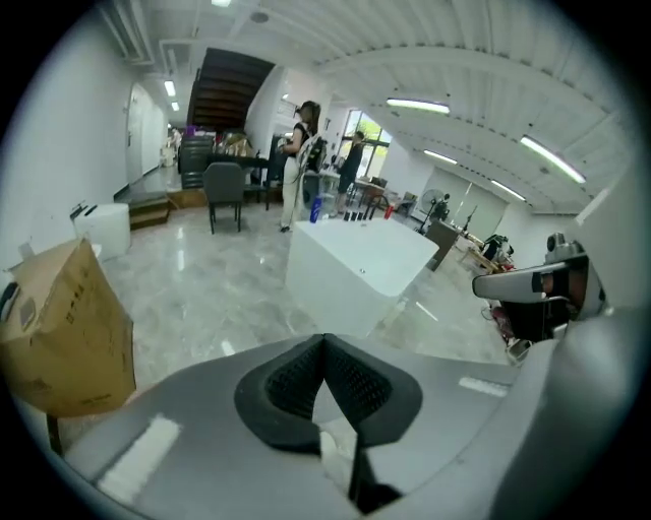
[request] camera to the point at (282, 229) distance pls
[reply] around 2.05 meters
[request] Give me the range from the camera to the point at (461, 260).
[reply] around 3.47 meters
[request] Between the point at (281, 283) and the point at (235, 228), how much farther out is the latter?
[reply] around 0.55 meters
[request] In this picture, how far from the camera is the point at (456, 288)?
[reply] around 2.09 meters
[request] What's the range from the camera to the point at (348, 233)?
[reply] around 1.08 meters
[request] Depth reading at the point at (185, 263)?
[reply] around 1.15 meters
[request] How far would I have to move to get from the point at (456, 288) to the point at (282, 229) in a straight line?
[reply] around 2.92 meters
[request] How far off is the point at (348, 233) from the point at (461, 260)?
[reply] around 4.34 meters
